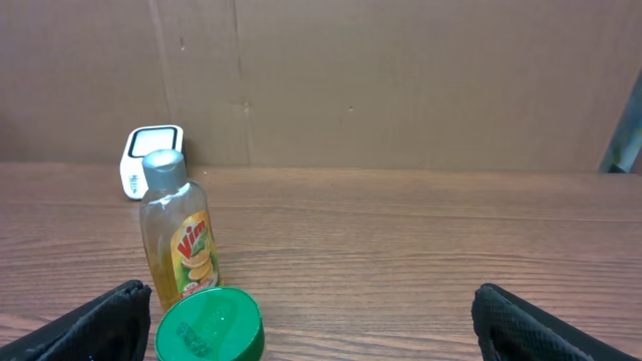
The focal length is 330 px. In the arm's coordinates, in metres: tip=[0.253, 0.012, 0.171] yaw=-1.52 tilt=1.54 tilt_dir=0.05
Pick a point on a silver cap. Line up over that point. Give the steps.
Silver cap: pixel (164, 161)
Spot straight below the gripper: below the image
Offset right in the image ≈ -0.121 m
Offset up in the image ≈ 0.160 m
Image right, in the arm's axes = (cos(yaw), sin(yaw)) = (cos(-1.52), sin(-1.52)) = (0.051, -0.999)
Image up, in the arm's axes = (-sin(yaw), cos(yaw)) = (0.999, 0.051)
Move = offset right * image right + offset up * image up = -0.121 * (0.051, -0.999) + 0.160 * (0.999, 0.051) = (0.154, 0.129) m
Target = tip + move = (0.253, 0.012) + (0.154, 0.129) = (0.407, 0.141) m
Length of the move = sqrt(0.154^2 + 0.129^2) = 0.201 m
Lined up before the move (within 0.02 m)? 0.201 >= 0.02, so no
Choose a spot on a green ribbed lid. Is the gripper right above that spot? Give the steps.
Green ribbed lid: pixel (211, 327)
Spot straight below the gripper: below the image
Offset right in the image ≈ -0.069 m
Offset up in the image ≈ 0.073 m
Image right, in the arm's axes = (cos(yaw), sin(yaw)) = (cos(-1.52), sin(-1.52)) = (0.051, -0.999)
Image up, in the arm's axes = (-sin(yaw), cos(yaw)) = (0.999, 0.051)
Move = offset right * image right + offset up * image up = -0.069 * (0.051, -0.999) + 0.073 * (0.999, 0.051) = (0.069, 0.073) m
Target = tip + move = (0.253, 0.012) + (0.069, 0.073) = (0.322, 0.085) m
Length of the move = sqrt(0.069^2 + 0.073^2) = 0.100 m
Lined up (within 0.02 m)? 0.100 >= 0.02, so no
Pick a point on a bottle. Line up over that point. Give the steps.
Bottle: pixel (175, 215)
Spot straight below the gripper: below the image
Offset right in the image ≈ -0.116 m
Offset up in the image ≈ 0.151 m
Image right, in the arm's axes = (cos(yaw), sin(yaw)) = (cos(-1.52), sin(-1.52)) = (0.051, -0.999)
Image up, in the arm's axes = (-sin(yaw), cos(yaw)) = (0.999, 0.051)
Move = offset right * image right + offset up * image up = -0.116 * (0.051, -0.999) + 0.151 * (0.999, 0.051) = (0.145, 0.124) m
Target = tip + move = (0.253, 0.012) + (0.145, 0.124) = (0.398, 0.136) m
Length of the move = sqrt(0.145^2 + 0.124^2) = 0.191 m
Lined up before the move (within 0.02 m)? 0.191 >= 0.02, so no
